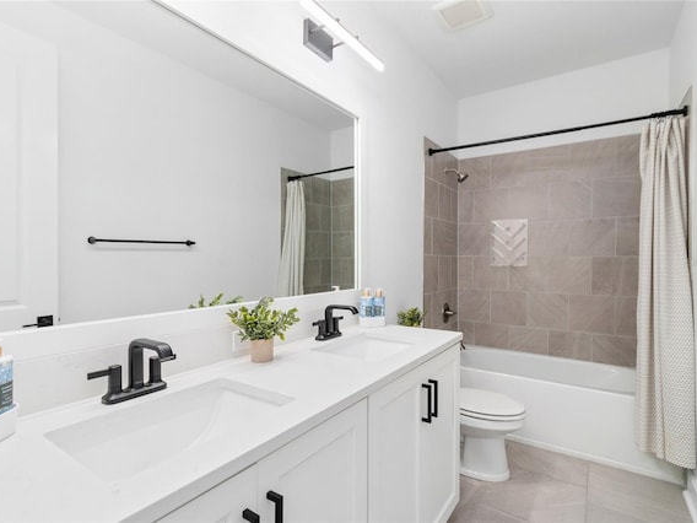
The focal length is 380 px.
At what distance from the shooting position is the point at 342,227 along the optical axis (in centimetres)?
194

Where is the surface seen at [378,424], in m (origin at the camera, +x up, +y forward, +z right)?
(-0.47, 1.12, 0.09)

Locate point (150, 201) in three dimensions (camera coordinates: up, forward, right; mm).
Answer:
(173, 1094, -578)

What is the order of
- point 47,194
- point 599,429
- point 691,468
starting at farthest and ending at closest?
point 599,429, point 691,468, point 47,194

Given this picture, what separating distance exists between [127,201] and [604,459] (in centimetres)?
283

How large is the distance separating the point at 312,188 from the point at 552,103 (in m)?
2.34

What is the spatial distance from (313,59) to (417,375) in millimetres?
1395

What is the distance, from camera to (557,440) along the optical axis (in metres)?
2.45

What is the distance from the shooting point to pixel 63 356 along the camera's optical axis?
2.89 feet

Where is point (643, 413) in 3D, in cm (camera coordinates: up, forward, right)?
(-84, 216, 162)

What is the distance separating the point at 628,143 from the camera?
9.09 ft

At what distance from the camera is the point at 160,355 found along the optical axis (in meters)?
0.88

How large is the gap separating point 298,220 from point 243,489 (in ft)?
3.82

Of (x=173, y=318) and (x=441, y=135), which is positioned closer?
(x=173, y=318)

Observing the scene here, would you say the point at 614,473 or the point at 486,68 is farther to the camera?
the point at 486,68

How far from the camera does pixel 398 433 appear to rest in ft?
4.04

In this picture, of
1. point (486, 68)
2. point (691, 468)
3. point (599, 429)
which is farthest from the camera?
point (486, 68)

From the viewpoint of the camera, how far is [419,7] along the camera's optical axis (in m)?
2.14

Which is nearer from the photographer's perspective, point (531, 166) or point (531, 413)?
point (531, 413)

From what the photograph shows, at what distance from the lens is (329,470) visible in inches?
35.7

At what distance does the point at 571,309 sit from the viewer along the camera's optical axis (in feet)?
9.71

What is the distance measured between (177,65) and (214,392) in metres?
0.99

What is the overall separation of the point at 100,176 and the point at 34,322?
39 cm
